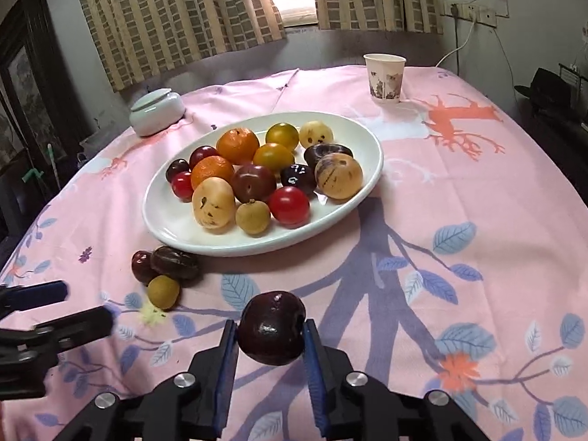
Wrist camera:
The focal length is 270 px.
<question>If detections are sorted by top-left-origin y in descending order, which comes first, the small yellow fruit at (163, 292) or the pale lidded jar?
(a) the pale lidded jar
(b) the small yellow fruit</question>
<answer>b</answer>
<question>Pushing the red plum at (140, 264) from its left side in the image, would it travel toward the middle or the edge of the photo?
(a) the middle
(b) the edge</question>
<answer>a</answer>
<question>If a robot told to pick up whichever of the small yellow fruit at (163, 292) or the paper cup is on the left grabbed the wrong one, which did it grab?
(a) the small yellow fruit
(b) the paper cup</question>
<answer>b</answer>
<question>The red plum at (140, 264) should sit in the middle of the final image. Trimming is not allowed, only adding canvas: which side, left or right?
(a) left
(b) right</question>
<answer>a</answer>
<question>Pulled directly away from the camera, would the pale lidded jar lead the way ahead of the dark oblong fruit at (176, 262)?
(a) yes
(b) no</question>
<answer>a</answer>
<question>Would the paper cup have a bigger row number than the small yellow fruit at (163, 292) in an image array where row 0 is the top?
(a) yes
(b) no</question>
<answer>b</answer>
